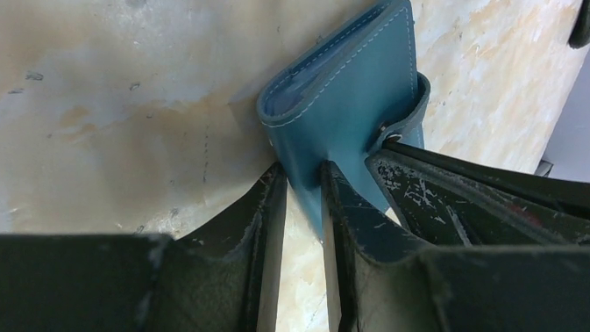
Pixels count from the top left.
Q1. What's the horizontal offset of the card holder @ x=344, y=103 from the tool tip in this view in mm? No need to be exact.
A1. Right: 16 millimeters

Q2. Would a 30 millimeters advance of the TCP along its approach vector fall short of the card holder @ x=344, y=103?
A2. No

